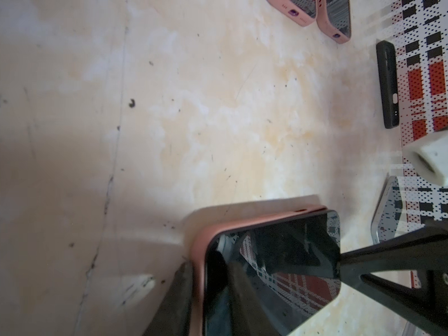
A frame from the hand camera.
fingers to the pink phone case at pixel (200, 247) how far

About 1.3 centimetres from the pink phone case at pixel (200, 247).

